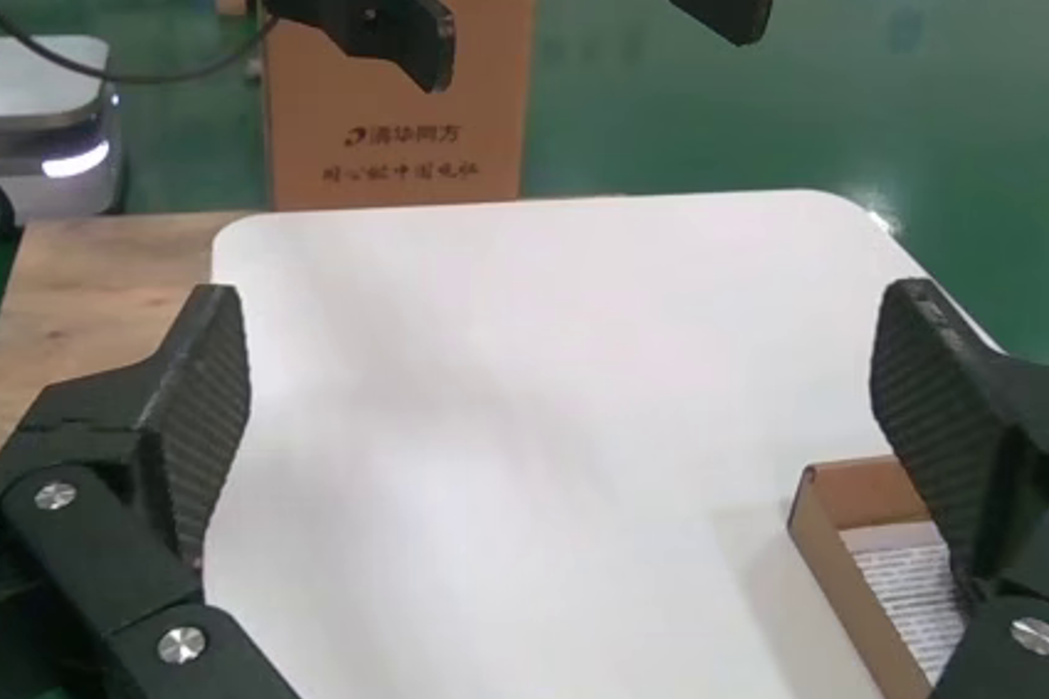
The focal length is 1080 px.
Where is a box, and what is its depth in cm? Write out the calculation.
Location: (376, 142)
Opposite edges: (267, 95), (528, 83)
Span in pixels = sqrt((528 - 267)**2 + (95 - 83)**2) = 261 px
Real span ~ 42.8 cm
Distance from the camera = focal length * real span / span in pixels = 1080 * 42.8 / 261 = 177.1 cm
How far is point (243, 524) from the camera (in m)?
0.64
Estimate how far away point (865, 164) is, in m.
2.93
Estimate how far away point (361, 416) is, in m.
0.73
